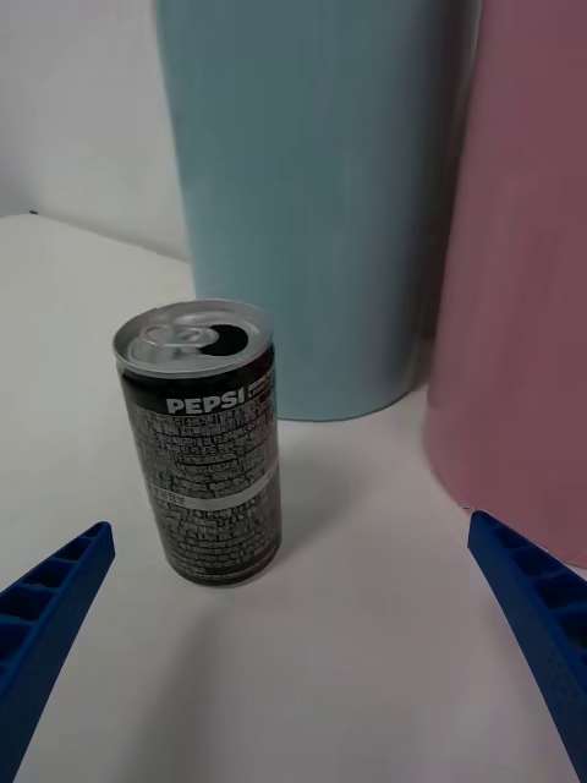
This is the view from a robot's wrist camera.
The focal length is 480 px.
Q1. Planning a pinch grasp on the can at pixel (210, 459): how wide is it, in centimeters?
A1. approx. 4.9 centimeters

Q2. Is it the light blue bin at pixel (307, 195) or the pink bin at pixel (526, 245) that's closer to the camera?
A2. the pink bin

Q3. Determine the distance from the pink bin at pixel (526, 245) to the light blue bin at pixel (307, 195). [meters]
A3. approx. 0.098 meters

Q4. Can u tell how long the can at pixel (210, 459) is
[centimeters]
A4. approx. 11.4 centimeters

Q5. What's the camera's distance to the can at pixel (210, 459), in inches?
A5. approx. 6.1 inches

